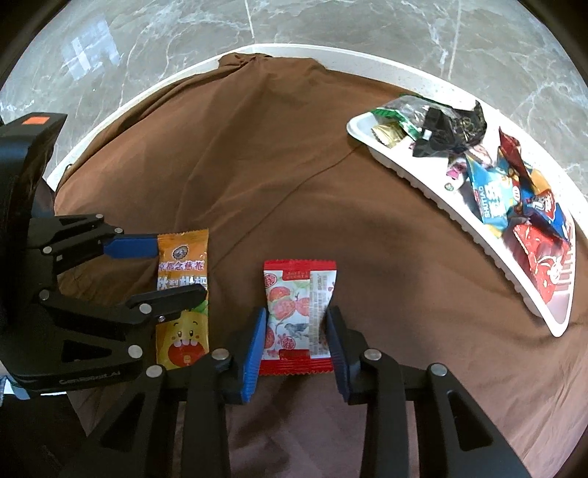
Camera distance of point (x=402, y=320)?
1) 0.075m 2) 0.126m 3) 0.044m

2

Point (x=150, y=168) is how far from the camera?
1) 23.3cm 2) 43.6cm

1

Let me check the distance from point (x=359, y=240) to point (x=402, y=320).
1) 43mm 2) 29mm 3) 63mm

3

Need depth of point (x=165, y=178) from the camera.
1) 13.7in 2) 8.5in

2

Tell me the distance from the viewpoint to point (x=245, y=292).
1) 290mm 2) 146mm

2

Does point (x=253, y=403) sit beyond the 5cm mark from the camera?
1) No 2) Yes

2

